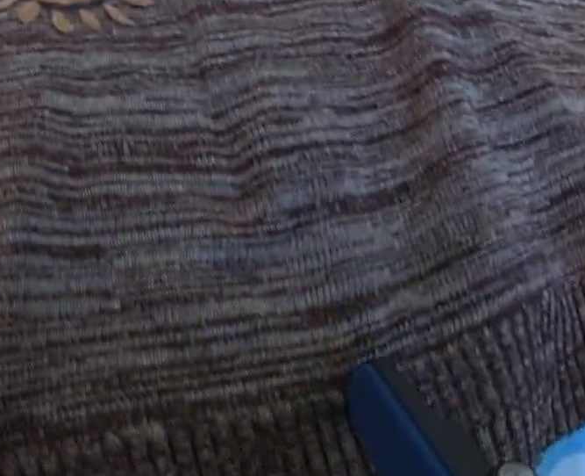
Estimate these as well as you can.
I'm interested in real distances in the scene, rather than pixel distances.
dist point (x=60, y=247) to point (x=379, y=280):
73 mm
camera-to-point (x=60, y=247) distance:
107 mm
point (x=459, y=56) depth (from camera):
160 mm
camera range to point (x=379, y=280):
126 mm
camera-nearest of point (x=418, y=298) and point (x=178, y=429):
point (x=178, y=429)
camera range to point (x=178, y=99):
132 mm
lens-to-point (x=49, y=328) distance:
100 mm
